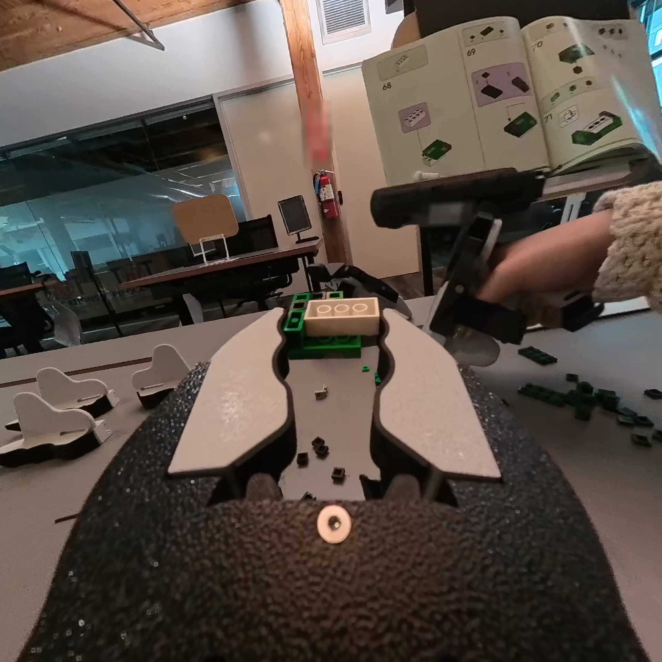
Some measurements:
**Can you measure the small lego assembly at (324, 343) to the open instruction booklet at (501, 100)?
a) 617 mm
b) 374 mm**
b)

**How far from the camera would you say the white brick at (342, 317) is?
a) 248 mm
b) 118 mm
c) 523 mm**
b)

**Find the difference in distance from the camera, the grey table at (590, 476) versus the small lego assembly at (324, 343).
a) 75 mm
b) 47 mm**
b)

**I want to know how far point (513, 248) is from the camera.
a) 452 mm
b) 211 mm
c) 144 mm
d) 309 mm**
b)

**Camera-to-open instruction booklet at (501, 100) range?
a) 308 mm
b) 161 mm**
a)

